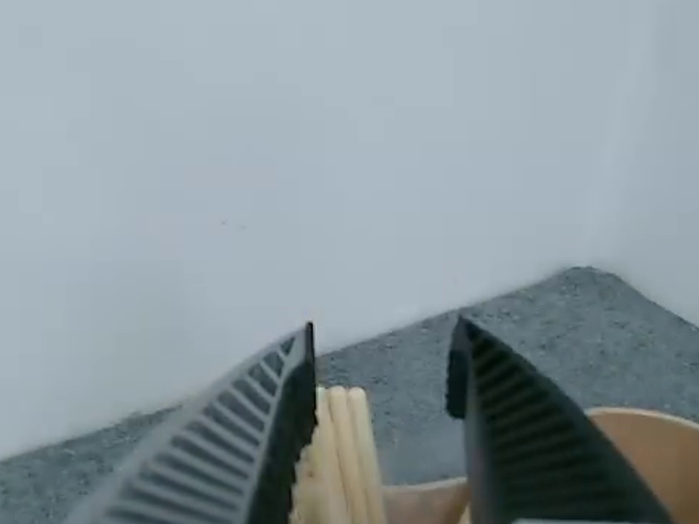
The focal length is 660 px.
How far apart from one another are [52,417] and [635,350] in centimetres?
47.5

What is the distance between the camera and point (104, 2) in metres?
0.34

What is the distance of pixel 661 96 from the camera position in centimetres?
61.6

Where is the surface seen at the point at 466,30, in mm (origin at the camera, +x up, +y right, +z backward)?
(173, 87, -485)

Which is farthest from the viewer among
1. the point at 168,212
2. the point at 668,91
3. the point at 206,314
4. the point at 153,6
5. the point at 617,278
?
the point at 617,278

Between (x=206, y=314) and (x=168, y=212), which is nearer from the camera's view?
(x=168, y=212)

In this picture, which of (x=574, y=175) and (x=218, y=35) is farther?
(x=574, y=175)

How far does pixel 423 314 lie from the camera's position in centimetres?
59.9

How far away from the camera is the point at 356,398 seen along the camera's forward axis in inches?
8.16

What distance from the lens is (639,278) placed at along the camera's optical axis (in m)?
0.68

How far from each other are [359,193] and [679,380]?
0.32 m

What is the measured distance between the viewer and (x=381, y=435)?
0.47m

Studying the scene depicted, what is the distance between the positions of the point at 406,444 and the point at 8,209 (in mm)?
289

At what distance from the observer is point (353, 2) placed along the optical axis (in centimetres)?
42.0

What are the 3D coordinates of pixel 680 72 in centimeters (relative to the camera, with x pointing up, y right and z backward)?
(17.3, 30.3, -59.5)

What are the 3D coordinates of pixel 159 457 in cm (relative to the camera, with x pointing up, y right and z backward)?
(-2.7, -2.6, -9.3)

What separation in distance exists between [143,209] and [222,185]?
52 mm

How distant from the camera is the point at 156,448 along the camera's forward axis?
94 millimetres

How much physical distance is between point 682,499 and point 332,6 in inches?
13.07

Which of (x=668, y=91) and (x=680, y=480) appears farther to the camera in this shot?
(x=668, y=91)

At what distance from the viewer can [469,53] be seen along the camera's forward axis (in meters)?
0.50

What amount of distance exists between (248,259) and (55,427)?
160mm

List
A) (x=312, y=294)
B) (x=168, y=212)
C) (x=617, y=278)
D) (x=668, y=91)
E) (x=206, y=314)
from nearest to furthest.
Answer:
(x=168, y=212) < (x=206, y=314) < (x=312, y=294) < (x=668, y=91) < (x=617, y=278)
